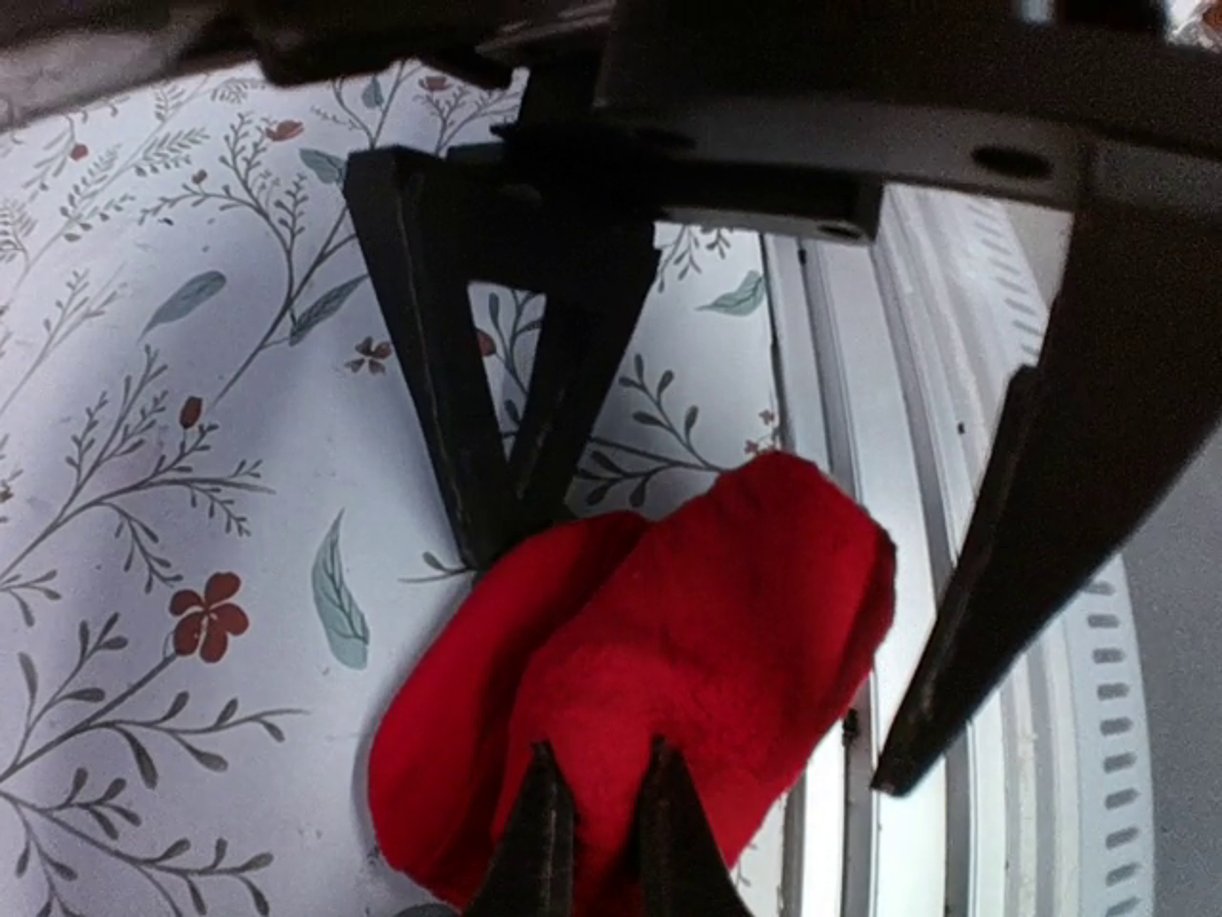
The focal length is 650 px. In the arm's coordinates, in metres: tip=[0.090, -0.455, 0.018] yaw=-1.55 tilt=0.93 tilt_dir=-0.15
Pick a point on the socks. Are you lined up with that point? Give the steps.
Socks: pixel (669, 650)
Spot straight below the gripper: (582, 775)
Gap right in the image ≈ 0.006 m
Gap up in the image ≈ 0.019 m
Image right, in the arm's axes = (cos(yaw), sin(yaw)) = (cos(-1.55), sin(-1.55)) = (0.021, -1.000)
Image up, in the arm's axes = (-sin(yaw), cos(yaw)) = (1.000, 0.021)
Move = gap right · image right + gap up · image up = 0.006 · (0.021, -1.000) + 0.019 · (1.000, 0.021) = (0.019, -0.006) m
Target = tip + move = (0.090, -0.455) + (0.019, -0.006) = (0.109, -0.461) m
Length of the move = √(0.019² + (-0.006)²) = 0.01992 m
Lined up (within 0.02 m)? 0.01992 < 0.02, so yes
